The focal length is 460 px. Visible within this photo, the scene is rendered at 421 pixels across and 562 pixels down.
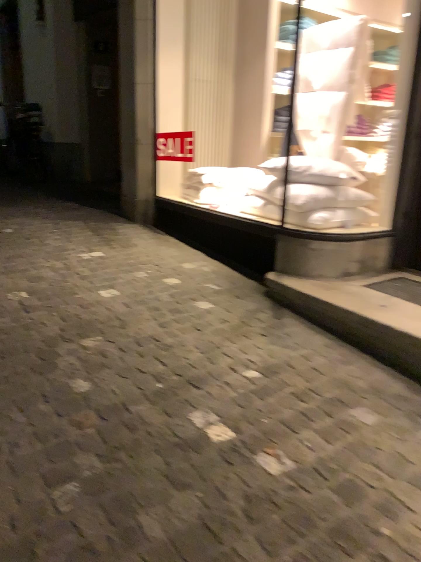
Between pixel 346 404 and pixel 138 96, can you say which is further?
pixel 138 96

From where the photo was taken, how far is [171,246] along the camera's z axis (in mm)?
3977

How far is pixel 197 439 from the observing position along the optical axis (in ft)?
5.52

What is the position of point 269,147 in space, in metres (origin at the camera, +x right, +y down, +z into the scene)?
(0.61, -1.28, 4.64)

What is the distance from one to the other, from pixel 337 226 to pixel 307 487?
6.42ft

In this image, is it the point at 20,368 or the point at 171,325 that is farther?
the point at 171,325

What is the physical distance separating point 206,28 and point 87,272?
2800 millimetres

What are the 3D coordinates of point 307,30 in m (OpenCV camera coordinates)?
(0.79, -1.97, 3.73)

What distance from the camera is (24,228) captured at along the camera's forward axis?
13.7 ft

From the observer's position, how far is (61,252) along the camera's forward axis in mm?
3584

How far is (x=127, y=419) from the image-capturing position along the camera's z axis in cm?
176

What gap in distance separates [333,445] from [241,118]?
3845 millimetres

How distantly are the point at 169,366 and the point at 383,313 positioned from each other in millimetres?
1152

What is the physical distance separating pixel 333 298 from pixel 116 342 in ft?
4.04

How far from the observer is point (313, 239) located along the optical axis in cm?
295

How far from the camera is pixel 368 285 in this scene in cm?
284

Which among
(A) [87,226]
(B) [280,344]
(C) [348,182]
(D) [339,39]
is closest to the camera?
(B) [280,344]

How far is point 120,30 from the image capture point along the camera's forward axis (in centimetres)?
440

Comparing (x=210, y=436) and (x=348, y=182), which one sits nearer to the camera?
(x=210, y=436)

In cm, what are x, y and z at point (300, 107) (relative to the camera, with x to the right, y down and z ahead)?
(76, -141, 388)

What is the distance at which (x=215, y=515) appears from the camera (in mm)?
1371

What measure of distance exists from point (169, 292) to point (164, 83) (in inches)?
93.2

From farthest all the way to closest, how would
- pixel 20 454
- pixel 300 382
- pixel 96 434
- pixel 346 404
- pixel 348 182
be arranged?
pixel 348 182 → pixel 300 382 → pixel 346 404 → pixel 96 434 → pixel 20 454
